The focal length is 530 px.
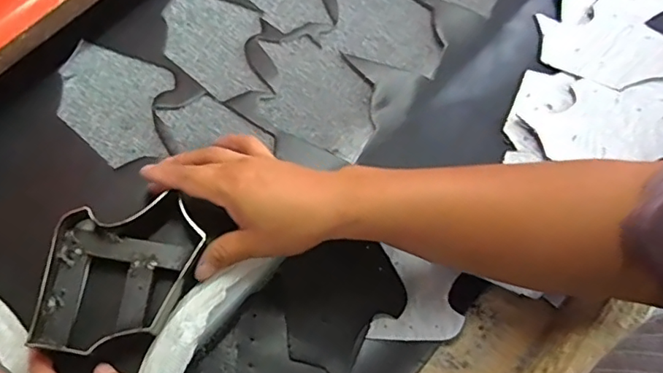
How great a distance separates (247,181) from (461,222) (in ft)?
0.491

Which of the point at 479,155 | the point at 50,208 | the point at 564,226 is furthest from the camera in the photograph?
the point at 479,155

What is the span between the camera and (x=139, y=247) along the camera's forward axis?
0.393 m

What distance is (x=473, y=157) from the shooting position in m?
0.499

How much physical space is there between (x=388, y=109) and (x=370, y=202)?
144 mm

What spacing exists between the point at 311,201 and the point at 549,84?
11.88 inches

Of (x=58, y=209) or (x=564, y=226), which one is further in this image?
(x=58, y=209)

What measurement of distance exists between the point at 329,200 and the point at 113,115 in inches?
8.85

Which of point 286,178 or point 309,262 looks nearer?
point 286,178

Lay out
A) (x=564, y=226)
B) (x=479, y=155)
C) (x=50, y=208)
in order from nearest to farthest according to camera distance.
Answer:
(x=564, y=226) < (x=50, y=208) < (x=479, y=155)

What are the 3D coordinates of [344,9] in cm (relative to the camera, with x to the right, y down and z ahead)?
(1.0, -17.5, 53.4)

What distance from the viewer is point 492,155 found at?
50.3 centimetres

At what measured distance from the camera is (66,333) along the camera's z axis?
0.364 m

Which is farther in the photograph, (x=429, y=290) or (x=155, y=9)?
(x=155, y=9)

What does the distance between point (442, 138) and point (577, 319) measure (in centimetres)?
18.2

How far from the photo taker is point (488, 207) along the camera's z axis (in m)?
0.376

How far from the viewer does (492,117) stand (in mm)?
518

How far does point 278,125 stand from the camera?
0.471 m

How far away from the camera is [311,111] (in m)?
0.484

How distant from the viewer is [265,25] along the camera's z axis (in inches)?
20.22

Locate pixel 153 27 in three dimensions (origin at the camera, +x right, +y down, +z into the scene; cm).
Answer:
(-17.4, -15.5, 50.0)

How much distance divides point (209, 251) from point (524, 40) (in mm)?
376

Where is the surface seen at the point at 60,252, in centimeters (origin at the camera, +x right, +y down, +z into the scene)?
(-20.7, 5.0, 38.0)
